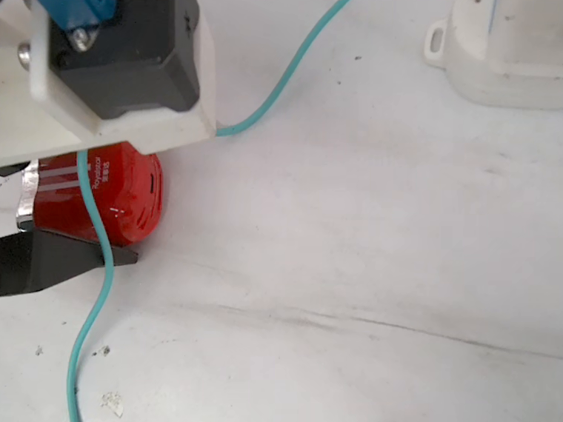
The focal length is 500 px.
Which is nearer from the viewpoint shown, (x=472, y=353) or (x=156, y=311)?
(x=472, y=353)

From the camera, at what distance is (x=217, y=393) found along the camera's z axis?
210mm

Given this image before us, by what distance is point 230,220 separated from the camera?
23.7 centimetres

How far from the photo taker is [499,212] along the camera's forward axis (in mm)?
211

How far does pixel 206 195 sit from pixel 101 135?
0.339ft

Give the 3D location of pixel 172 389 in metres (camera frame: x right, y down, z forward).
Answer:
(-0.051, 0.076, 0.216)

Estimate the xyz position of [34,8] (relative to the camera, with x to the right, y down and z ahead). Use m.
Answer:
(-0.065, -0.048, 0.132)

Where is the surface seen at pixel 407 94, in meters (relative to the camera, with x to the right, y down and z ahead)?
(0.054, -0.047, 0.239)

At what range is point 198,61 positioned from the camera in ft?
0.476

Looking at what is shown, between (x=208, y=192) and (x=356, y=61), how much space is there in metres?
0.090

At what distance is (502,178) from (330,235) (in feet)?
0.236

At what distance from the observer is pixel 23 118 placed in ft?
0.484

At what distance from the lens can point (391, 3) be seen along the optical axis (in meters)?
0.257

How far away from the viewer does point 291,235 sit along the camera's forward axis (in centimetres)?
22.8

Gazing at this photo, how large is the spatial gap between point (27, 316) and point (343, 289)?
0.541 feet

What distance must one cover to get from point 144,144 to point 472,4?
144mm

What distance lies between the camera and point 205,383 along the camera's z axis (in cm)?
21.3

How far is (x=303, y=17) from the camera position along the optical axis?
267 millimetres

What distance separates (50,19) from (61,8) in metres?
0.010

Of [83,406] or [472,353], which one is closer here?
[472,353]
